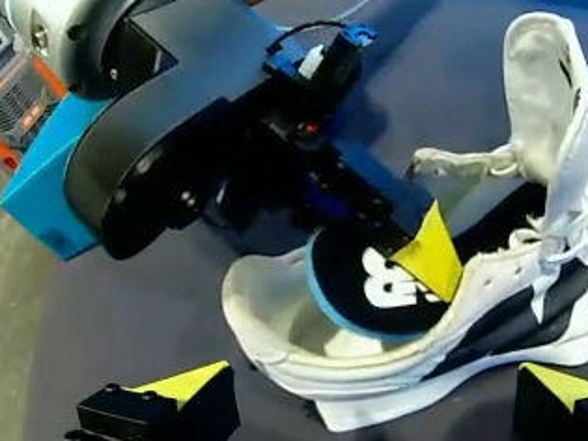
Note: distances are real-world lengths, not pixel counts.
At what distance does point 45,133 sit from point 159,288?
37.8 centimetres

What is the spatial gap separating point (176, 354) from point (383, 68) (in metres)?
0.388

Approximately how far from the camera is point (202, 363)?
0.306 metres

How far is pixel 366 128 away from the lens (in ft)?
1.278

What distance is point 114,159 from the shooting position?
11.4 centimetres

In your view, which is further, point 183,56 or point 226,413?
point 183,56

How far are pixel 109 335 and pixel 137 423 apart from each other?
36.6 centimetres

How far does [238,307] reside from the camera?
177mm

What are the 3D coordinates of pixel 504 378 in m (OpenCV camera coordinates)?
(0.120, 0.095, 0.195)

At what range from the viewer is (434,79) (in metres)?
0.393

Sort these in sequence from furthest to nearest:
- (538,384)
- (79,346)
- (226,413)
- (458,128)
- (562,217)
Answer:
(79,346)
(458,128)
(562,217)
(226,413)
(538,384)

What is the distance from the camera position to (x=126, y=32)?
0.472 feet

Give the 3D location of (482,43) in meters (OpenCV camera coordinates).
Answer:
(0.216, -0.215, 0.399)

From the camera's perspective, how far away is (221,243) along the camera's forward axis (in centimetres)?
38.2

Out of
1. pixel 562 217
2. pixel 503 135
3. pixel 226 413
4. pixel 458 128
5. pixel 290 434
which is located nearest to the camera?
pixel 226 413

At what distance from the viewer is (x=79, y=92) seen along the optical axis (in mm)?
171

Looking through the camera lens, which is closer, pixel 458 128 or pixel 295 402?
pixel 295 402

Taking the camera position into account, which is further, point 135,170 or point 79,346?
point 79,346

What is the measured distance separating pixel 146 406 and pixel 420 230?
0.389ft

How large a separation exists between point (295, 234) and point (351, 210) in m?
0.184

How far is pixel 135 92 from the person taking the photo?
120 millimetres

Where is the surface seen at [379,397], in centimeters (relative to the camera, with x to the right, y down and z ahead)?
(4.4, 9.8, 19.9)
